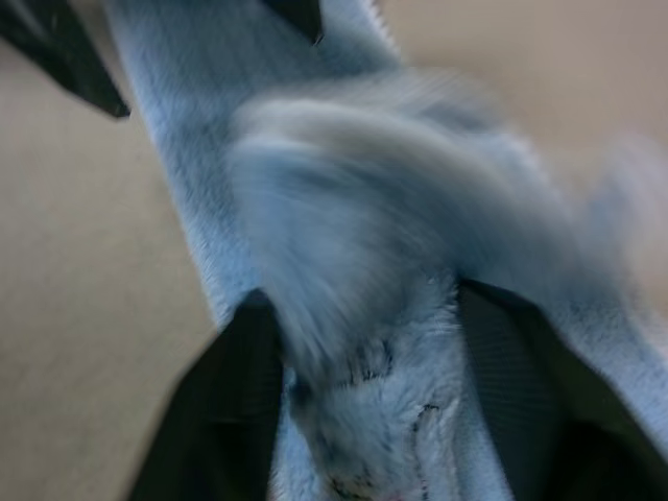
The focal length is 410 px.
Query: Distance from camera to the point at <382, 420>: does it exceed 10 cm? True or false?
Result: False.
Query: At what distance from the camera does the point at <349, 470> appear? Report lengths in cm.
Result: I'd say 8.2 cm.
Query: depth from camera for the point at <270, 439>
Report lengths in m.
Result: Somewhere near 0.077 m.
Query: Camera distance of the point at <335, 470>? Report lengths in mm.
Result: That's 83 mm.
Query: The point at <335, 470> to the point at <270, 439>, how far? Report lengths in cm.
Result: Close to 1.6 cm.
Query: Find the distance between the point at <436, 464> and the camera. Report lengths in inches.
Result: The camera is 3.3 in from the point at <436, 464>.
